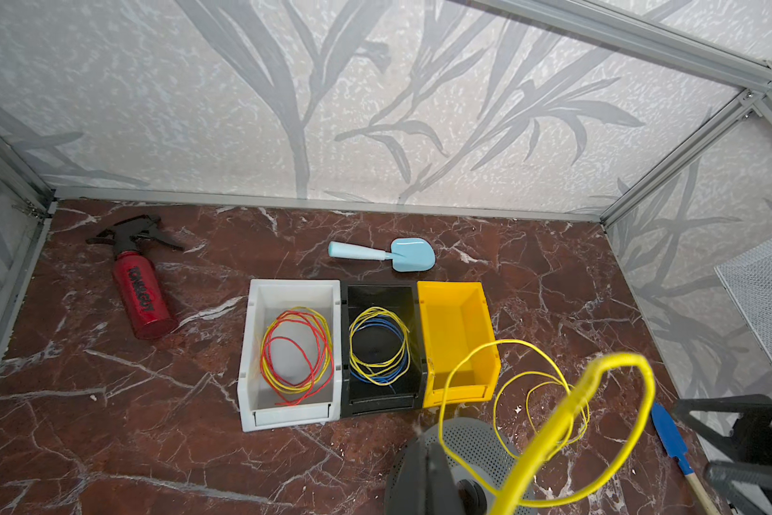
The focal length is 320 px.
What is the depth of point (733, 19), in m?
0.487
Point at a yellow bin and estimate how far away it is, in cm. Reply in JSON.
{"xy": [458, 328], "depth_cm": 59.3}
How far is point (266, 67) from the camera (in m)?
0.427
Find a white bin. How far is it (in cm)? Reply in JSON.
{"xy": [276, 297], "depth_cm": 46.3}
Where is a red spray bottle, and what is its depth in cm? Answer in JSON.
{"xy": [154, 322], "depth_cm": 41.7}
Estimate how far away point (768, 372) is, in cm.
61.2
